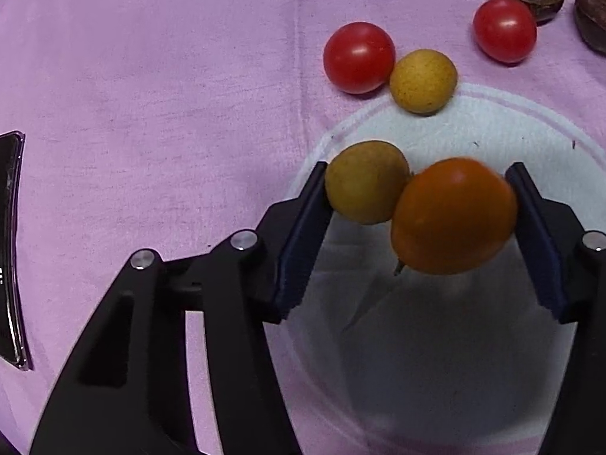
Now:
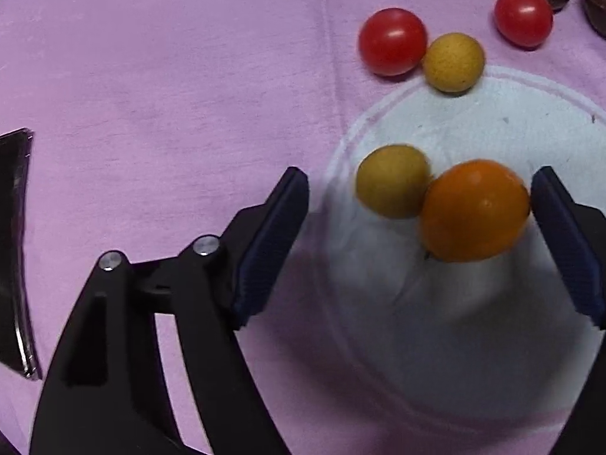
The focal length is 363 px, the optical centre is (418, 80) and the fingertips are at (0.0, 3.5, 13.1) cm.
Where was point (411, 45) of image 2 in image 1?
[377, 63]
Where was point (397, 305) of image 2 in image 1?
[353, 325]
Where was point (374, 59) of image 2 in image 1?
[338, 77]
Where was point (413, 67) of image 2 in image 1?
[380, 85]
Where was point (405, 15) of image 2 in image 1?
[372, 30]
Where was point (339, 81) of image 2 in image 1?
[305, 97]
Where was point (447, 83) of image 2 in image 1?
[412, 105]
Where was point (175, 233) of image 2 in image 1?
[147, 242]
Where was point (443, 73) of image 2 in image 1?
[407, 95]
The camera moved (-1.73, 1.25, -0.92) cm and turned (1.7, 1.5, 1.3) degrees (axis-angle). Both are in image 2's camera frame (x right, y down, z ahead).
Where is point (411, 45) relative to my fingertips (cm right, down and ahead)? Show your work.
In image 1: (377, 63)
Lens distortion: small
Corrected for the turn = (377, 63) rotated by (-1.7, -1.5, -1.3) degrees = (367, 75)
Disparity in x = 367 - 411 = -44 px
Pixels from centre = 367 - 418 = -51 px
Depth = (focal length * move right - pixels from centre * move ahead) / disparity = (363 * (-1.73) - (-51) * (-0.92)) / (-44) = (-627.99 - 46.92) / (-44) = -674.91 / (-44) = 15.3 cm
Right of the camera = (x - centre x) * depth / focal length = (411 - 418) * 15.3 / 363 = -0.3 cm
Down from the camera = (y - centre y) * depth / focal length = (45 - 80) * 15.3 / 363 = -1.5 cm
From the fingertips = (right, down, depth) - fingertips = (-0.3, -1.5, 15.3) - (0.0, 3.5, 13.1) = (-0.3, -5.0, 2.2) cm
Would closing now pinch that exact spot? no
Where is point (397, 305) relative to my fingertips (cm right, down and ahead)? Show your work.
In image 1: (353, 325)
Lens distortion: too large to triangulate
Depth: about 11.3 cm
Right of the camera: about -0.8 cm
Down from the camera: about 8.1 cm
From the fingertips = (right, down, depth) - fingertips = (-0.8, 8.1, 11.3) - (0.0, 3.5, 13.1) = (-0.8, 4.6, -1.8) cm
Would closing now pinch that exact spot? no
